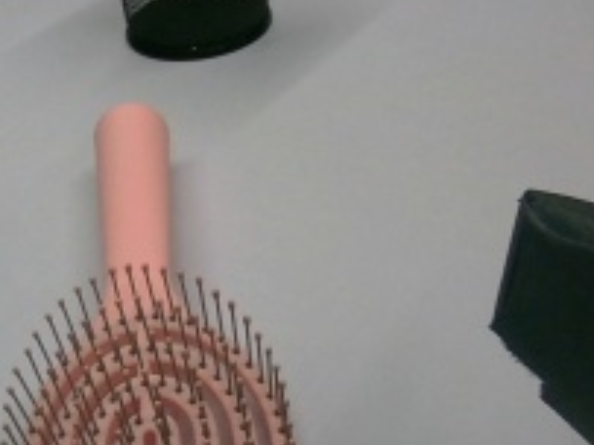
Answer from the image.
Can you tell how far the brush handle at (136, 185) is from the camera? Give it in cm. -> 21.0 centimetres.
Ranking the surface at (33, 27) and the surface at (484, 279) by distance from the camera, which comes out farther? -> The surface at (33, 27).
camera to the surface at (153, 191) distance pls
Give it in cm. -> 21.2 centimetres.
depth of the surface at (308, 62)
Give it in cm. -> 32.7 centimetres.
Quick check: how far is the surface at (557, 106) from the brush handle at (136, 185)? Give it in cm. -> 18.2 centimetres.
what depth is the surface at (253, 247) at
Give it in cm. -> 22.7 centimetres.
